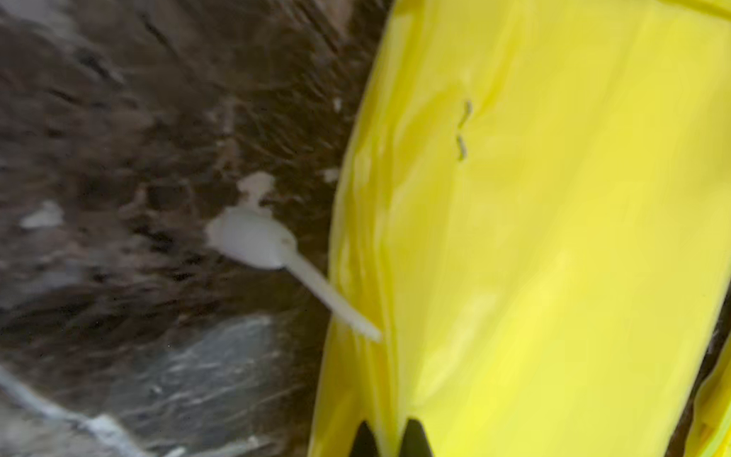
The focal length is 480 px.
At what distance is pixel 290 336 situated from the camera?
0.400 ft

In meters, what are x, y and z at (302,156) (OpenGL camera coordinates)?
(-0.013, 0.015, -0.103)

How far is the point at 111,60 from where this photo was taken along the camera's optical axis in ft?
0.27

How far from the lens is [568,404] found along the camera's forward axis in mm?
166

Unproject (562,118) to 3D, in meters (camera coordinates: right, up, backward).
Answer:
(0.051, 0.026, -0.117)

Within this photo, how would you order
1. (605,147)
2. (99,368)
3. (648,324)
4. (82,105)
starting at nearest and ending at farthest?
(82,105)
(99,368)
(605,147)
(648,324)

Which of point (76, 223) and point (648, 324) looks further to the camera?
point (648, 324)

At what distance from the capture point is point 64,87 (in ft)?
0.27

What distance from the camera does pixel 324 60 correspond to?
0.10 meters

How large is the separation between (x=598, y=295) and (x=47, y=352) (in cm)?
14.4

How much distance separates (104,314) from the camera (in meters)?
0.10

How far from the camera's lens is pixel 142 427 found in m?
0.12

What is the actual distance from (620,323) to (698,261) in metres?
0.04

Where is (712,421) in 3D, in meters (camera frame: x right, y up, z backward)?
(0.167, -0.086, -0.230)

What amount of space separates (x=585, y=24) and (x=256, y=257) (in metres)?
0.09

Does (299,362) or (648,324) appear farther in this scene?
(648,324)

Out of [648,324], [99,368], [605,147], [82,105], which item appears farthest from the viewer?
[648,324]

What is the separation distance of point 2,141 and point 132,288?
0.03 meters

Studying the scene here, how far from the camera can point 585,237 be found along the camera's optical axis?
0.14 meters

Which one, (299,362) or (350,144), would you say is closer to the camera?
(350,144)

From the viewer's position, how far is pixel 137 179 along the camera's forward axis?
92mm

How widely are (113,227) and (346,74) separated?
0.174 feet

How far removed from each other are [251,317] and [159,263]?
0.080ft
